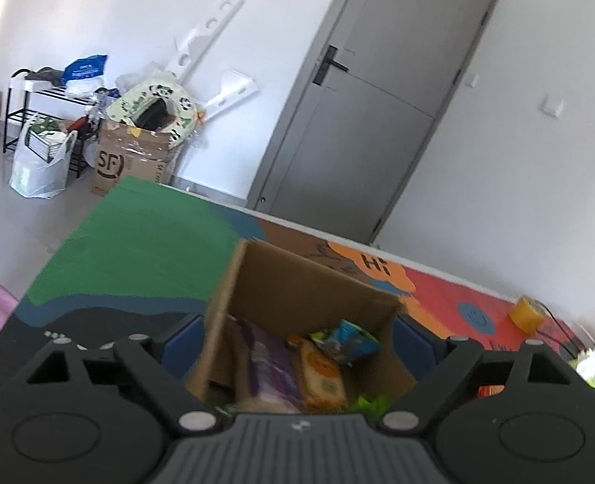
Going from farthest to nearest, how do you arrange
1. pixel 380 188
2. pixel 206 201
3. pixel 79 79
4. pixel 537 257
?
1. pixel 380 188
2. pixel 79 79
3. pixel 537 257
4. pixel 206 201

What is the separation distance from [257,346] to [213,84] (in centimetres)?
172.4

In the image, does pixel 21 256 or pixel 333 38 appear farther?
pixel 333 38

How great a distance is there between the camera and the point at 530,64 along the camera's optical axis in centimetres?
117.7

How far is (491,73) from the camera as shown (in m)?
1.46

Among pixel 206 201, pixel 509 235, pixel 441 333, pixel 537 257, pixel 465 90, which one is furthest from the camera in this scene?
pixel 465 90

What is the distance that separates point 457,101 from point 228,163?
4.451ft

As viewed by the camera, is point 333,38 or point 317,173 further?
point 317,173

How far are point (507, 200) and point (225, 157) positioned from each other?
1448 mm

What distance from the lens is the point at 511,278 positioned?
1104 millimetres

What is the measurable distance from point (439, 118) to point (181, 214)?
183.6 cm

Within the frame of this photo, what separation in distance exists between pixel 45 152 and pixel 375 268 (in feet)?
5.03

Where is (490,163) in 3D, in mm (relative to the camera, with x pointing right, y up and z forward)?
(871, 350, 1369)

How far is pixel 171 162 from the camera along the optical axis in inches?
63.80

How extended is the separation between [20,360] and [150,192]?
1.058 feet

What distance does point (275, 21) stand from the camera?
1.52m

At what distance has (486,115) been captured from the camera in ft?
4.77

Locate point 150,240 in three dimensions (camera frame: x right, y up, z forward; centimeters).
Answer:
(-17.3, 0.2, 38.7)

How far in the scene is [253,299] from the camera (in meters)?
0.30

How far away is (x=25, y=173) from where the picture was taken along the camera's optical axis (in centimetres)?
126.4

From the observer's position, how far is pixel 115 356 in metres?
0.08

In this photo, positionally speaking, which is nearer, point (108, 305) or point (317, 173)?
point (108, 305)

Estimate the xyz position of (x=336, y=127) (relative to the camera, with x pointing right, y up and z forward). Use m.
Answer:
(0.214, 0.631, 1.853)
